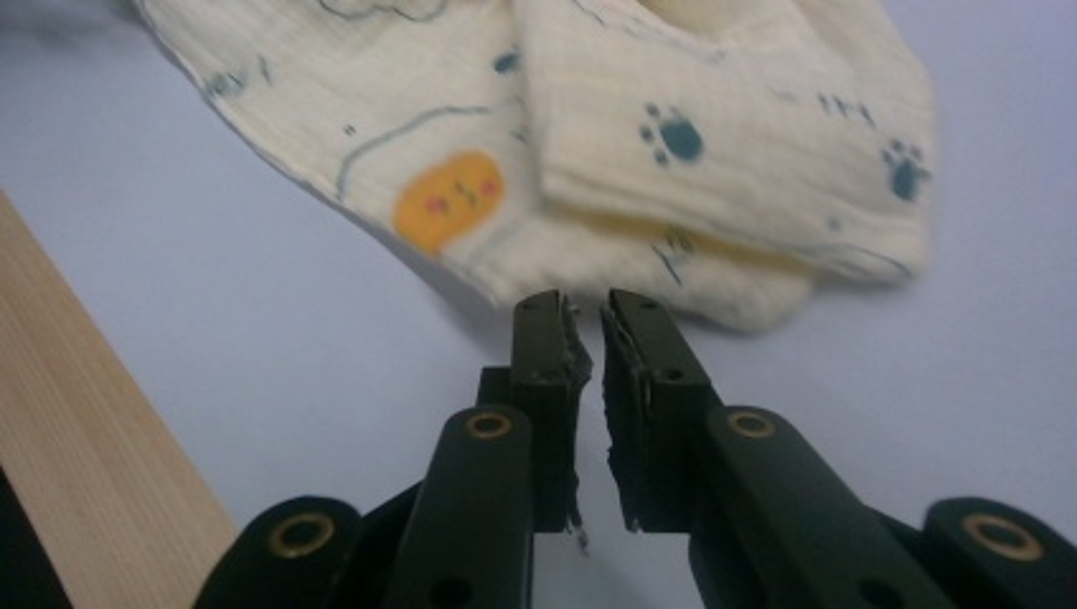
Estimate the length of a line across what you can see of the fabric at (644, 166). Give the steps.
Real size ≈ 20.3 cm
Endpoints: (278, 166), (928, 166)
Apparent size = 928 − 278 = 650 px
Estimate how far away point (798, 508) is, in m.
0.056
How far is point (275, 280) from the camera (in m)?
0.170
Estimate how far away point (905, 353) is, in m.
0.142
